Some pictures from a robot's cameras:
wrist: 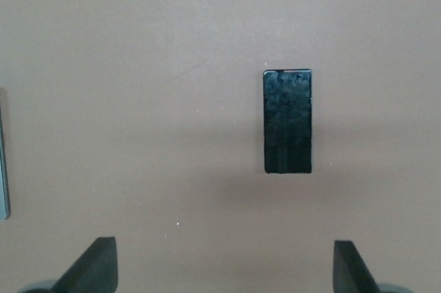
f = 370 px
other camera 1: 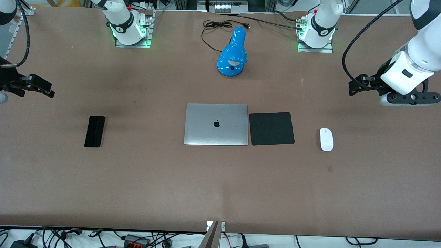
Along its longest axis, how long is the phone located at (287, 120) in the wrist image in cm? about 15.6 cm
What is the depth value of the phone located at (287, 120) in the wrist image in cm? about 55.4 cm
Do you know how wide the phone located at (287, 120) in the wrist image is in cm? about 7.0 cm
